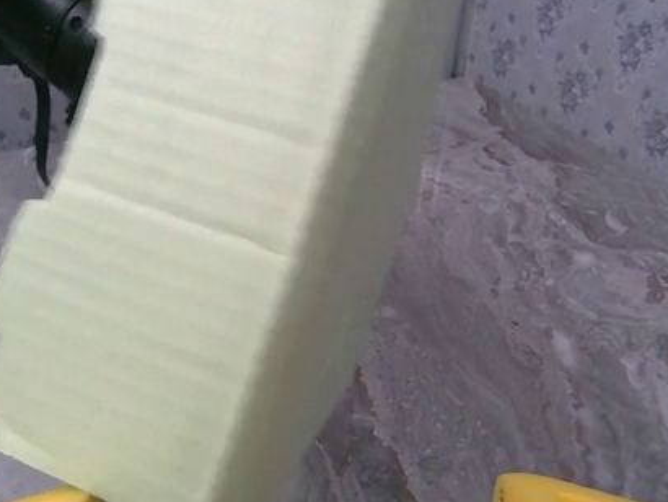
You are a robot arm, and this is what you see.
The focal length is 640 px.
Is the spot at (33, 299) farther from the camera than the spot at (592, 209)? Reply YES or NO. Answer: NO.
I'd like to know the distance between the spot at (158, 13) and the spot at (408, 385). Round it. Spell it out. Answer: Thirty-two centimetres.
the depth at the box near (241, 170)? Round it. Spell it out. Answer: Eight centimetres.
What is the depth separation between the spot at (540, 442) and the spot at (587, 274), the farther of the two? Round it. Spell it out. Answer: Thirteen centimetres.
Has the spot at (408, 385) got more than 16 centimetres of space between it and the camera? Reply YES or NO. Answer: YES.
What's the as-the-crow-flies distance from the spot at (540, 442) to the box near (241, 170)? Round it. Spell it out. Answer: Thirty-two centimetres.
Given 10 centimetres, is the spot at (209, 157) nearer the camera than that? Reply YES or NO. Answer: YES.
